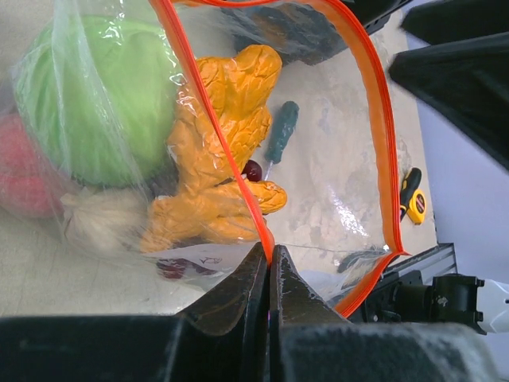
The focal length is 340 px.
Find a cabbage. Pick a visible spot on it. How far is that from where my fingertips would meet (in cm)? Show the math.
Where the fingertips would meet: pixel (272, 249), depth ~ 14.8 cm
Cabbage: pixel (98, 77), depth ~ 16.1 cm
Forward = object depth - fingertip depth = 16.1 - 14.8 = 1.3 cm
Right of the fingertips ~ -8.3 cm
Down from the fingertips ~ -7.9 cm
Distance = sqrt(forward**2 + right**2 + down**2) = sqrt(1.3**2 + (-8.3)**2 + (-7.9)**2) = 11.5 cm
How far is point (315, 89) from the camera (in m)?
0.522
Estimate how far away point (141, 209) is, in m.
0.187
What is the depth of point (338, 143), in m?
0.548
